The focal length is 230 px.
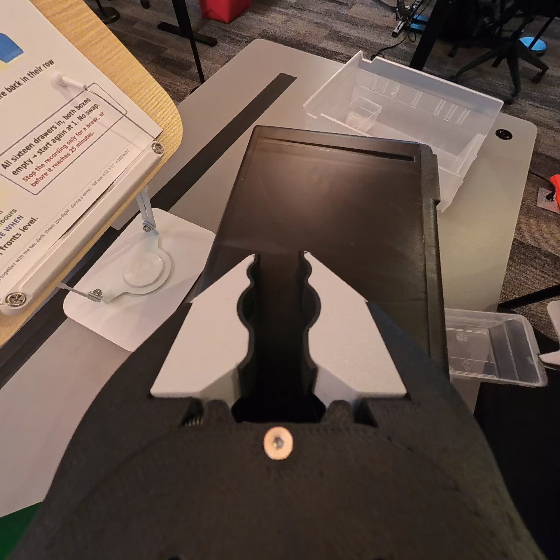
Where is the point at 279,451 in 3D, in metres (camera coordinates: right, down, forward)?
(0.000, 0.037, 0.051)

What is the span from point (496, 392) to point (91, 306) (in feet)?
2.02

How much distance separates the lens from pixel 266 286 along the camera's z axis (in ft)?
0.49

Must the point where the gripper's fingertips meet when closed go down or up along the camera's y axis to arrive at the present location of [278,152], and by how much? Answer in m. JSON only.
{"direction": "up", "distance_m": 0.091}

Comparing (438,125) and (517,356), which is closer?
(517,356)

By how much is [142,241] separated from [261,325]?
0.36 metres

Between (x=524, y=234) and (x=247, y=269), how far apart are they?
1.72m

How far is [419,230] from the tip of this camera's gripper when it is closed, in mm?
103

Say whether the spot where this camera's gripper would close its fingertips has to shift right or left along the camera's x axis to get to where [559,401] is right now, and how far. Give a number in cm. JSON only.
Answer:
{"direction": "right", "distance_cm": 39.3}

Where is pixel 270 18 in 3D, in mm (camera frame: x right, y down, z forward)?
(-82, -2325, 2089)

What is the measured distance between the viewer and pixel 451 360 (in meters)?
0.21

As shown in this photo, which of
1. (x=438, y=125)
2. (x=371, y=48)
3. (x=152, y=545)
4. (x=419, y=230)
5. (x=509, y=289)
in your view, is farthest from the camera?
(x=371, y=48)

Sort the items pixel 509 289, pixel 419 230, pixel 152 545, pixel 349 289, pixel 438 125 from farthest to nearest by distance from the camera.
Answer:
1. pixel 509 289
2. pixel 438 125
3. pixel 419 230
4. pixel 349 289
5. pixel 152 545

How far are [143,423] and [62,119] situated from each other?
299mm

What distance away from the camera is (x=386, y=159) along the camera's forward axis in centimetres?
19.5

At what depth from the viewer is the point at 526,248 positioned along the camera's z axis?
3.926 ft

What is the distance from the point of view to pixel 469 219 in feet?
1.43

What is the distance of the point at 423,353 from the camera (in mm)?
73

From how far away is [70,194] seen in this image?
0.22 meters

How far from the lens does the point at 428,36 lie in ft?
4.20

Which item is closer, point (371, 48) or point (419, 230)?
point (419, 230)

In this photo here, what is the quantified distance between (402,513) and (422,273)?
14.3cm

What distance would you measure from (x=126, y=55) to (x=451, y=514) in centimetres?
40.6

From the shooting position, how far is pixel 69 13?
0.735ft

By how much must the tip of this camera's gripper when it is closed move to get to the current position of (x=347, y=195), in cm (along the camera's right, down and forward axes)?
(5.1, -4.9, 2.7)

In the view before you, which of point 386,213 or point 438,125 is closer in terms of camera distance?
point 386,213

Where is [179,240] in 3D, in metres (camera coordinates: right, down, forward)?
(-0.177, -0.069, 0.412)
